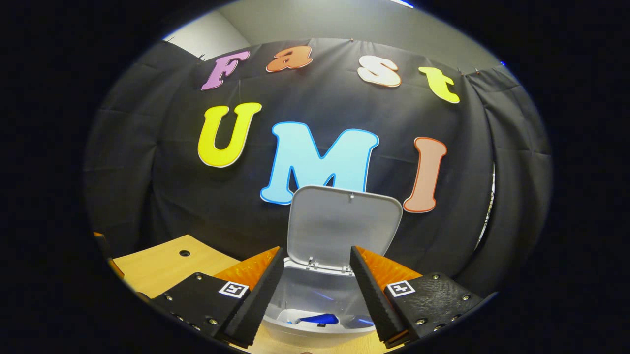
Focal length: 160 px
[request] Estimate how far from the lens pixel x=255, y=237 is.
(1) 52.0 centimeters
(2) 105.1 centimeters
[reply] 1
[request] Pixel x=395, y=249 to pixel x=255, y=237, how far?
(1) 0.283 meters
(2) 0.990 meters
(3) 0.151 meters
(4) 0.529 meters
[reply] 4
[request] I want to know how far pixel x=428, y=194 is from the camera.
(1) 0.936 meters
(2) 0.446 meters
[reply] 2
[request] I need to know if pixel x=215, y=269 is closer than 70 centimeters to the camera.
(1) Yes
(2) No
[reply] 1
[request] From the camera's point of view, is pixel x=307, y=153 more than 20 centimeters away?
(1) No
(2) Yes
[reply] 2
